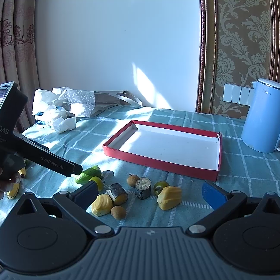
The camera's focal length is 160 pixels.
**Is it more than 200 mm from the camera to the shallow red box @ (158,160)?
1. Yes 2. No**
1.

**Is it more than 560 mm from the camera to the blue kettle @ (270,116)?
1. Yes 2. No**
2.

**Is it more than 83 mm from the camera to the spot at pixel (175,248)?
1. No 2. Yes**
1.

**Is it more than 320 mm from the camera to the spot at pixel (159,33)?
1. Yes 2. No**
1.

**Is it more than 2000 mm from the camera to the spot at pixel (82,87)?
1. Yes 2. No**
2.

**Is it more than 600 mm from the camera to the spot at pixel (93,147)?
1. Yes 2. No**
2.

